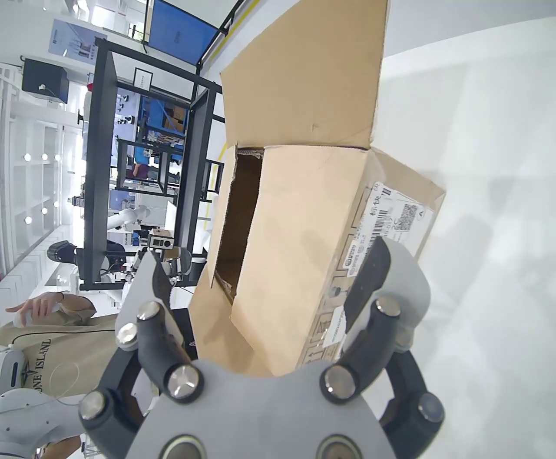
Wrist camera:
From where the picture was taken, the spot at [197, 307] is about 40 cm away.
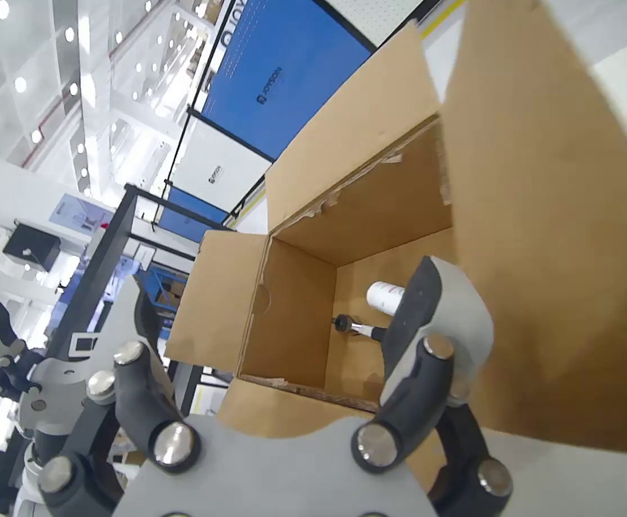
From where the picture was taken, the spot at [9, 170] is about 261 cm away.
